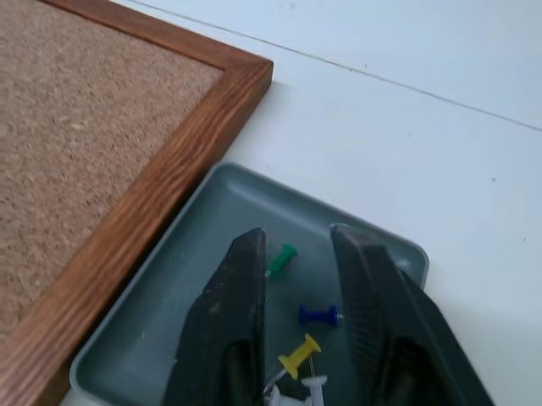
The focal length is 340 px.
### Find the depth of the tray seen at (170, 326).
Close to 11.4 cm.

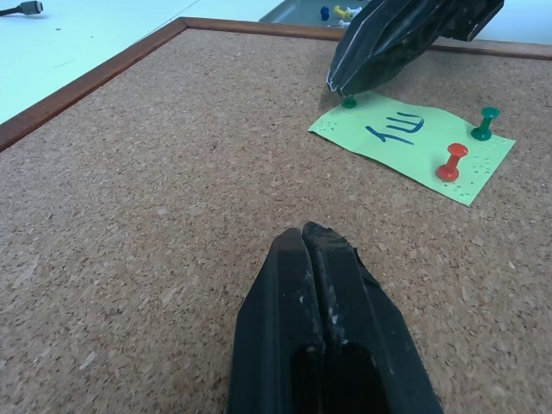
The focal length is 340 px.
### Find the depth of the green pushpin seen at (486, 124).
Close to 14.3 cm.

